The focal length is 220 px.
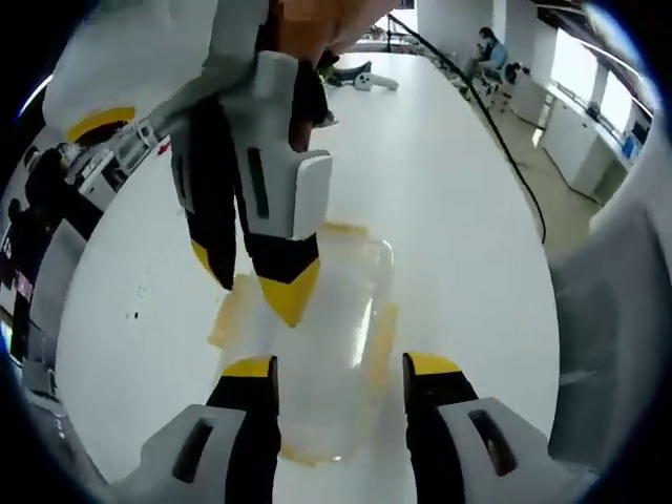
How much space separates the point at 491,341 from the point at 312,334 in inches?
7.33

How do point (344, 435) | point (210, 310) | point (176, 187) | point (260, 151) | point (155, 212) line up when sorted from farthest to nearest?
point (155, 212)
point (210, 310)
point (344, 435)
point (176, 187)
point (260, 151)

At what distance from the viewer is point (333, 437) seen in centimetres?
15.2

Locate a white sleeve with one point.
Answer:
[620,315]

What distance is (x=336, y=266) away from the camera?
0.244 meters

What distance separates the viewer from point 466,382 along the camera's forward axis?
6.6cm

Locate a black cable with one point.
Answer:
(504,147)

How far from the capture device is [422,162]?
0.327 meters

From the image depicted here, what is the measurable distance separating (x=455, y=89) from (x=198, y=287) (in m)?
0.920

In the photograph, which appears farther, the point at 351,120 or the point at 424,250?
the point at 351,120

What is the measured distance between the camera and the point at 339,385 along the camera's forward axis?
0.586 ft

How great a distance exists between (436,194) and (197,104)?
0.296 metres

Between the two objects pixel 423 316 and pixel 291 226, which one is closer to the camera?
pixel 291 226

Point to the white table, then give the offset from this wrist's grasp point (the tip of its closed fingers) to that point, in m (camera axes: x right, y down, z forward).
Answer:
(462, 210), offset (0.167, -0.108, 0.144)

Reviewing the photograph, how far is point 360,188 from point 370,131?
0.173 meters

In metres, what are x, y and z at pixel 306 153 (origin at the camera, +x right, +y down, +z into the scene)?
(-0.012, -0.034, 0.071)

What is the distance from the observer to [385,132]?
38.5 cm

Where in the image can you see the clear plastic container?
(326, 336)

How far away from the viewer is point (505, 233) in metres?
0.242

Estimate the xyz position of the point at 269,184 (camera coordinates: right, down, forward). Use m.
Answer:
(-0.025, -0.024, 0.071)

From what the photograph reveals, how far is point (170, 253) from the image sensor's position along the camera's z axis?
0.281 m
